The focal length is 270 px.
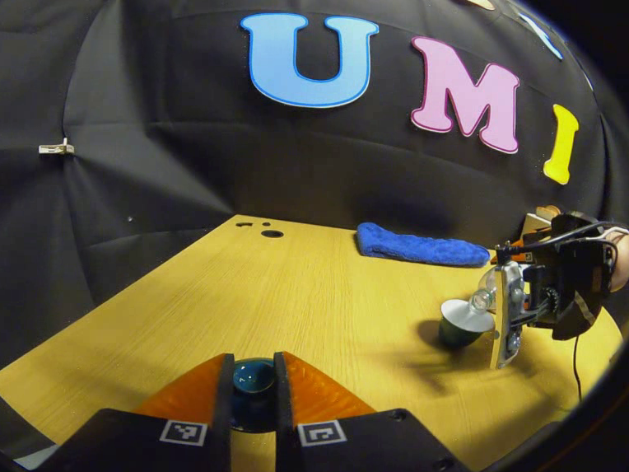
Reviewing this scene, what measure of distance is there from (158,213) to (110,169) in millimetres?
219

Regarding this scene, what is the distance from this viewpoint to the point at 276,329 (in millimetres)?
306

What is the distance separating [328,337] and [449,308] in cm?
17.2

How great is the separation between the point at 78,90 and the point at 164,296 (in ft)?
2.04

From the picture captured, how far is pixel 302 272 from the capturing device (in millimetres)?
495

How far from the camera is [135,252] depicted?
26.29 inches

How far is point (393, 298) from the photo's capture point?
431 millimetres

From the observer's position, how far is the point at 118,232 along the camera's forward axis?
1.976 feet

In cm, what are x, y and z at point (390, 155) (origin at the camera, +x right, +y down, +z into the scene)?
(20.9, -23.5, 65.6)

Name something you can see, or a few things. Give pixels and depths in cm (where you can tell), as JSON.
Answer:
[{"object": "wooden table", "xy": [248, 296], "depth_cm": 37.4}, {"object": "dark teacup lid", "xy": [253, 383]}]

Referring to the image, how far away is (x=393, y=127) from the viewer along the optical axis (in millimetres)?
616

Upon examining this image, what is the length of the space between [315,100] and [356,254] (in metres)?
0.44

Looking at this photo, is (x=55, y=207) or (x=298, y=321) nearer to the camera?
(x=298, y=321)

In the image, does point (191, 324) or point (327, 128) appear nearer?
point (191, 324)

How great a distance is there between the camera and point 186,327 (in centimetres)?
27.1

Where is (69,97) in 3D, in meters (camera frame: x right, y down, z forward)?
(-0.555, -0.396, 0.345)

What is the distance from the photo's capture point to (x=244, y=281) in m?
0.42

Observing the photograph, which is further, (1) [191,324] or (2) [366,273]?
(2) [366,273]
